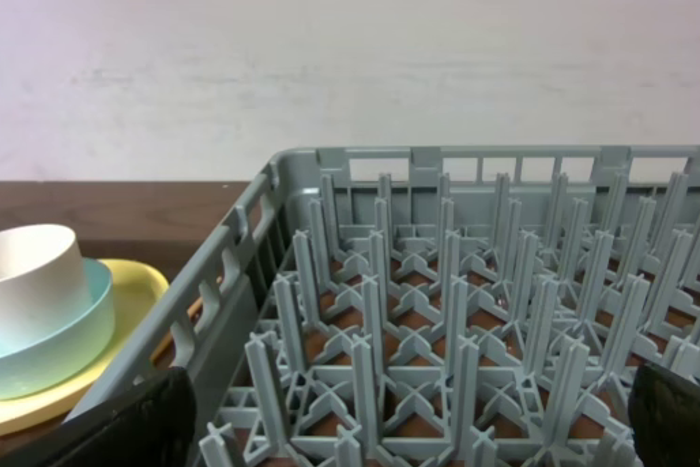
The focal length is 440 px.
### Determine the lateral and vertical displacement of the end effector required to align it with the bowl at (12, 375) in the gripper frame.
Left: 0.249m, then down: 0.121m

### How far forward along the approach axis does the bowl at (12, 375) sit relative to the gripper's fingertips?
Roughly 0.145m

